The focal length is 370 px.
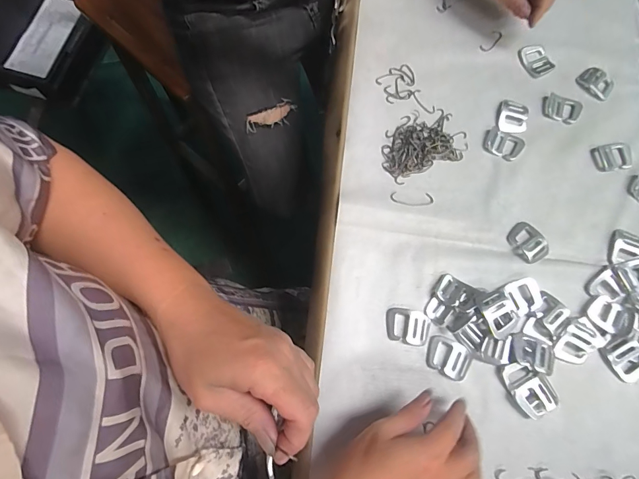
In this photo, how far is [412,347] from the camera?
38.1 cm

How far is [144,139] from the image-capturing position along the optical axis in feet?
3.988

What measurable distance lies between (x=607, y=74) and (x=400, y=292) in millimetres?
400

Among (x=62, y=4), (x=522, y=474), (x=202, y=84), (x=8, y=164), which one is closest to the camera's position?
(x=8, y=164)

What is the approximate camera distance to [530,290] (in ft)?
1.285

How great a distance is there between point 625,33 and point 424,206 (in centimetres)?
38.3

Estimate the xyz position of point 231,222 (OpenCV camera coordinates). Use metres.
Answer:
(-0.283, -0.054, 1.179)

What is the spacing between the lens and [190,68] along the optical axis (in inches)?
23.14

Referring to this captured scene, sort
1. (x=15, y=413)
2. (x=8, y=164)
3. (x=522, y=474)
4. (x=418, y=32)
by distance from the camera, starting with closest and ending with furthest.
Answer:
(x=15, y=413), (x=8, y=164), (x=522, y=474), (x=418, y=32)

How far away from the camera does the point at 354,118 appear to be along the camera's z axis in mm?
446

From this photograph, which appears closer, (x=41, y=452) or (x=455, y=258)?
(x=41, y=452)

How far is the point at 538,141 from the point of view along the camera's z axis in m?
0.449

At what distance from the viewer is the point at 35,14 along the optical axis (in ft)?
3.326

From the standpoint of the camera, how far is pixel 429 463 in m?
0.275

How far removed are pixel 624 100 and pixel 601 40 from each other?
91mm

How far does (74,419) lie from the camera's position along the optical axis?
0.576 ft

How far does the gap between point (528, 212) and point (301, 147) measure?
0.358 metres

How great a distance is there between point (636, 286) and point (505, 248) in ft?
0.469

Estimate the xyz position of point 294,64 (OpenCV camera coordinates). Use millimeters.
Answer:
(-42, -288, 607)

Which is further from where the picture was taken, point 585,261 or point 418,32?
point 418,32

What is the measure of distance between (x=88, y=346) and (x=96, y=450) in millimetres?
53

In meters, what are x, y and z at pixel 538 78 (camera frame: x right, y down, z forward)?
(0.280, -0.207, 0.471)
